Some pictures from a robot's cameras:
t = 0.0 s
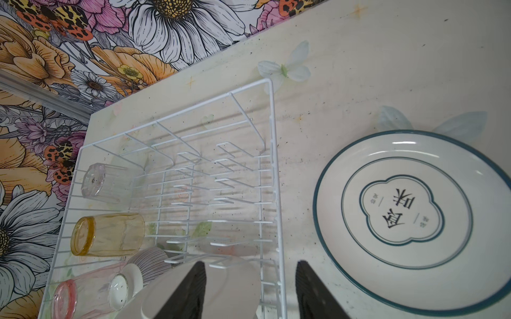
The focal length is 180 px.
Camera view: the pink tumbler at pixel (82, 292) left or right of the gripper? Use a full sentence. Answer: To bring the tool in line with the pink tumbler at pixel (82, 292), nudge it left.
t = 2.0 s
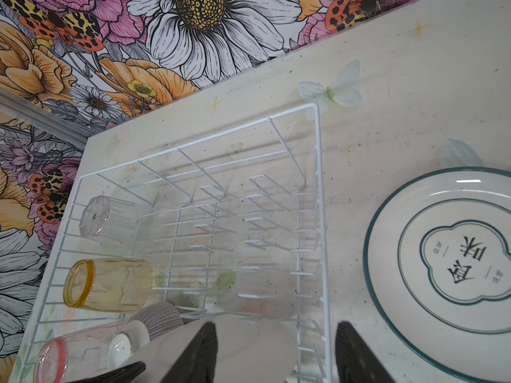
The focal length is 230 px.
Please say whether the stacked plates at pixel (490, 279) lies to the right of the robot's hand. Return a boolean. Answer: true
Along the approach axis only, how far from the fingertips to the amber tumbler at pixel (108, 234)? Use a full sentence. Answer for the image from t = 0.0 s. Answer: The along-axis distance from the fingertips to the amber tumbler at pixel (108, 234) works out to 174 mm.
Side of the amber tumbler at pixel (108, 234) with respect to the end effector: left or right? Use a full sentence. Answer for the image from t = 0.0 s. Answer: With respect to the fingers, the amber tumbler at pixel (108, 234) is located on the left.
